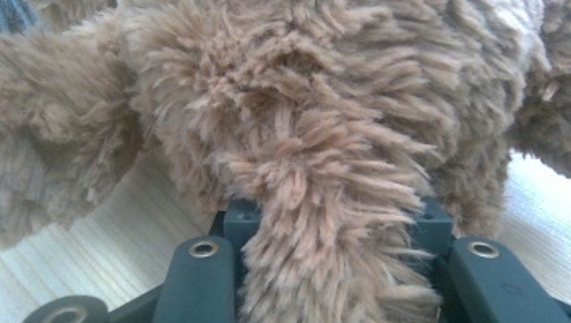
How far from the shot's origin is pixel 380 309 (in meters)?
0.067

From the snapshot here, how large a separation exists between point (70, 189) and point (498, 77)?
0.372 feet

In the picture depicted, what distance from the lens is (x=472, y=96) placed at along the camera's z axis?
0.252 ft

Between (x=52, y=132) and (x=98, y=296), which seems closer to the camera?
(x=52, y=132)

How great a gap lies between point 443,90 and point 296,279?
0.163 ft

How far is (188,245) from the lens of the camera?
71 mm

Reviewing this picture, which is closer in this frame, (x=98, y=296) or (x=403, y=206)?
(x=403, y=206)

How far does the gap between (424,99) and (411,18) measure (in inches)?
0.67

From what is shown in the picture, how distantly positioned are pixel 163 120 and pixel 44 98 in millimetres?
33

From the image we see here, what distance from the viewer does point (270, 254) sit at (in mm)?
70

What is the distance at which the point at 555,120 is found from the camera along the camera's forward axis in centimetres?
9.2

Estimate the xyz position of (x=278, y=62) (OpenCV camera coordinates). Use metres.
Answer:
(-0.002, -0.021, 0.076)

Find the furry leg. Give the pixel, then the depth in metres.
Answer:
(330,221), 0.070 metres

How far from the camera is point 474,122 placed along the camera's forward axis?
0.258ft

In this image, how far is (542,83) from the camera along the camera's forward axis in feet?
0.293

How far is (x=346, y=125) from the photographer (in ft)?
0.240

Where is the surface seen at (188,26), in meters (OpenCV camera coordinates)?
(-0.022, -0.031, 0.082)
